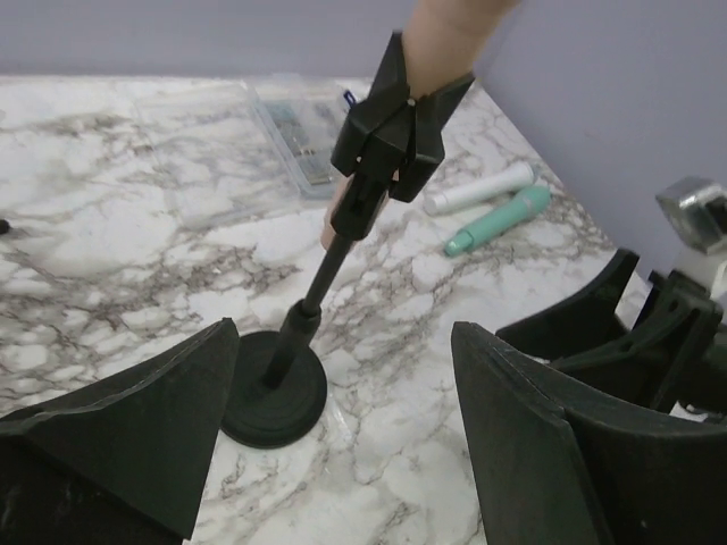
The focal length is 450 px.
Q: My fingers vs the black clip stand near (390, 135): how far apart, left to right? Report lengths in centimetres. Answer in a sentence.
A: It's 1.7 centimetres to the right.
Q: How much more must the gripper move forward for its fingers to be level with the black clip stand near (390, 135)? Report lengths in centimetres. Tell me briefly.
A: 9.0 centimetres from the fingertips.
